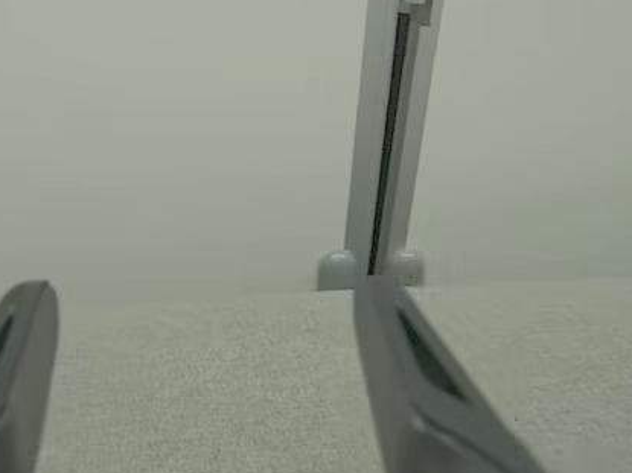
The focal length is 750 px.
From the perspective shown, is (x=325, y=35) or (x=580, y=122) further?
(x=580, y=122)

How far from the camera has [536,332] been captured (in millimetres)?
419

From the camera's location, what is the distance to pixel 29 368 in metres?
0.085

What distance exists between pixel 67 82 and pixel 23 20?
0.215 ft

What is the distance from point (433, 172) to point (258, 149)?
184 mm

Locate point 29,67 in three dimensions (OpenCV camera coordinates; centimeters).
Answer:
(-25.5, -15.3, 64.8)

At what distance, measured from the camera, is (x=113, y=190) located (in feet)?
2.337

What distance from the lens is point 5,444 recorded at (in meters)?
0.075

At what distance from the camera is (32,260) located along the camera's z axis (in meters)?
0.720

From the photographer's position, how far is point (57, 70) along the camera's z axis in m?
0.655

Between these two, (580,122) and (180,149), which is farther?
(580,122)

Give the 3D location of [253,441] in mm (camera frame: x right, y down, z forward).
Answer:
(-25, 86, 310)

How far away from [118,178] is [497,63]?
384 mm

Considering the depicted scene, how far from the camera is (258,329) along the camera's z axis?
0.403 m

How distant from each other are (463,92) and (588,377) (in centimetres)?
43.2

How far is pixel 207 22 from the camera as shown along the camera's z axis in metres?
0.671

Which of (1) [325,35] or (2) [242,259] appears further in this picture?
(2) [242,259]

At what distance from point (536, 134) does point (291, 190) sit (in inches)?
10.07

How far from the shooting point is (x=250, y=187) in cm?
74.5

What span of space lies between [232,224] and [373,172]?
15.4 centimetres

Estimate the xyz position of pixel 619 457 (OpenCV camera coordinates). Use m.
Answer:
(0.126, 0.092, 0.322)
